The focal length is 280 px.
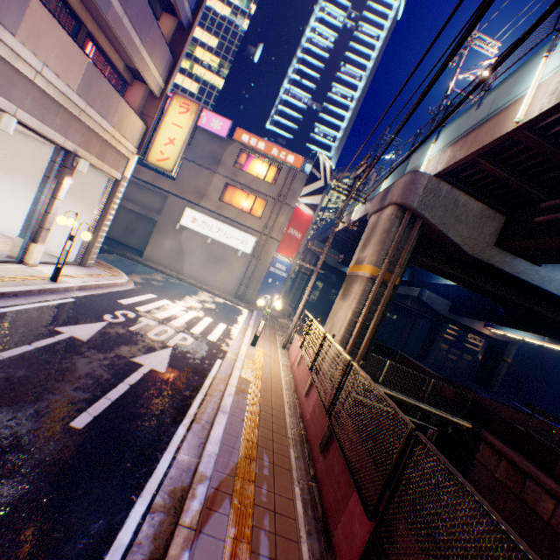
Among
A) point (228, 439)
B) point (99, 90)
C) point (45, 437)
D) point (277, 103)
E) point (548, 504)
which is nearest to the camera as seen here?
point (45, 437)

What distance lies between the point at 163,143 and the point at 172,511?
13.3m

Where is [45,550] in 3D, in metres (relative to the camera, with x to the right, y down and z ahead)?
(-2.32, 2.68, 2.77)

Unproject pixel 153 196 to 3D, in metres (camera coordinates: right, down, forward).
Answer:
(-10.32, -6.82, 22.84)

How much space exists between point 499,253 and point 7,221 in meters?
21.1

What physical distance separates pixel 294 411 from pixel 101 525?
4.93m

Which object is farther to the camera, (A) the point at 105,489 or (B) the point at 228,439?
(B) the point at 228,439

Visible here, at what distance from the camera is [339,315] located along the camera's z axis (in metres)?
12.9

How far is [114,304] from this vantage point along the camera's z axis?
10242 mm

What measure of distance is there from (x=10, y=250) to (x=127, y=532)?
1189cm

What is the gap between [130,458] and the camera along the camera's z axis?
4203mm

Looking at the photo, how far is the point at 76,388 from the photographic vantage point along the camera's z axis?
17.0 feet

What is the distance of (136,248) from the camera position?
27.0 metres

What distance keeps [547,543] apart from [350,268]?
12.4 meters

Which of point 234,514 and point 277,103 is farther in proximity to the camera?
point 277,103

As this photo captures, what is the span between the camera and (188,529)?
131 inches

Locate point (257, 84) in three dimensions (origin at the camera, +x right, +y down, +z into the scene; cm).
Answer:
(-397, -3479, 4981)

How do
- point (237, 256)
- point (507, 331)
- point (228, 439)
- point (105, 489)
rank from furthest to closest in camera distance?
point (507, 331) → point (237, 256) → point (228, 439) → point (105, 489)

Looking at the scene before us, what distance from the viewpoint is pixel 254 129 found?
50.1 m

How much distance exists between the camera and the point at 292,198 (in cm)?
2303

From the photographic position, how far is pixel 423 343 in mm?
56250

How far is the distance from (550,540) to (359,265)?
11.9m

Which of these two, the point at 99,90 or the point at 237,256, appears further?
the point at 237,256
